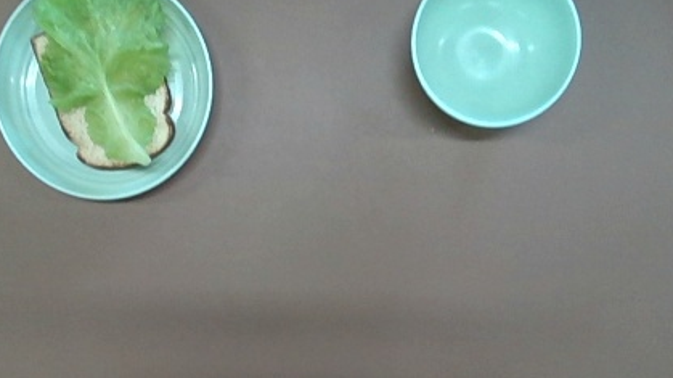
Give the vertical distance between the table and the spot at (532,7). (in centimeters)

Its height is 3cm.

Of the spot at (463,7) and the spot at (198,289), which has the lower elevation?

The spot at (198,289) is lower.

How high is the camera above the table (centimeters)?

The camera is at 57cm.

